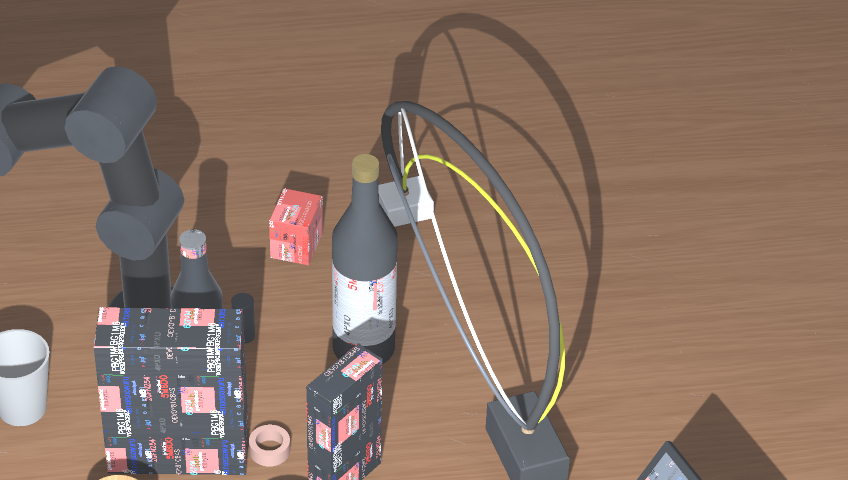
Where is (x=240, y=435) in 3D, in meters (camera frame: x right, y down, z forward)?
(-0.207, 0.221, 2.575)

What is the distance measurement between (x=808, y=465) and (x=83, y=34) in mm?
1198

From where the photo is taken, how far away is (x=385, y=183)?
2.935 m

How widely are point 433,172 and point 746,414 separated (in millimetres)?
556

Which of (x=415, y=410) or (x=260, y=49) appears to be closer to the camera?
(x=415, y=410)

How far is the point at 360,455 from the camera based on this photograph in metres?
2.589

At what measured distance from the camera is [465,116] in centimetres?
308.1

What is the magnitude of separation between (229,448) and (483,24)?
0.886m

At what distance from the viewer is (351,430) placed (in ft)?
8.335

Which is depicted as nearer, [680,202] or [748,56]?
[680,202]

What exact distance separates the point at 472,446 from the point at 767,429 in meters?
0.351

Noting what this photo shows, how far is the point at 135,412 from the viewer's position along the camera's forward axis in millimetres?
2547

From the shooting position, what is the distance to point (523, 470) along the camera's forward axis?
257.8 cm

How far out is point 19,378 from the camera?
2597 mm

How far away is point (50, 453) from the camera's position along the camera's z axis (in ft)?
8.664

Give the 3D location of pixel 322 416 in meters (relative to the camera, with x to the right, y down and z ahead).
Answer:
(-0.111, 0.193, 2.496)

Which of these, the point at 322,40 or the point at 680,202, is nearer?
the point at 680,202

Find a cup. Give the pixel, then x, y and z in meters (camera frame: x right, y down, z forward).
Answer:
(23, 377), at (-0.456, 0.157, 2.599)
